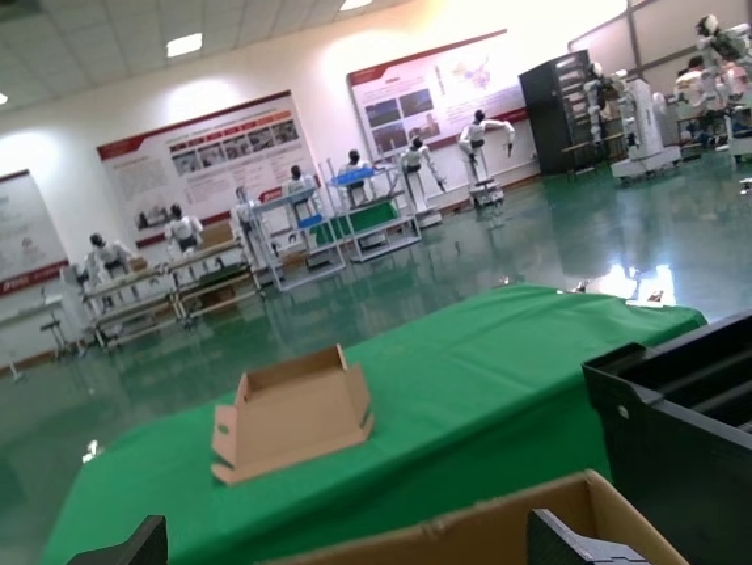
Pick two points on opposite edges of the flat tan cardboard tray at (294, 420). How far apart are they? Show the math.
Physical span ~ 29.5 cm
Opposite edges: (213, 437), (366, 388)
Span in the image = sqrt((366 - 213)**2 + (437 - 388)**2) = 161 px
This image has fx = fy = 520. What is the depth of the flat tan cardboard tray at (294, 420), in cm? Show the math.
Distance from the camera = focal length * physical span / span in the image = 520 * 29.5 / 161 = 95.3 cm
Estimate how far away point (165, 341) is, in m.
6.498
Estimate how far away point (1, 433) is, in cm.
478.9
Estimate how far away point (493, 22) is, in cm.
881.5
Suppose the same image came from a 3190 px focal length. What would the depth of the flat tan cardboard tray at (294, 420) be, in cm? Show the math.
Distance from the camera = focal length * physical span / span in the image = 3190 * 29.5 / 161 = 584.5 cm
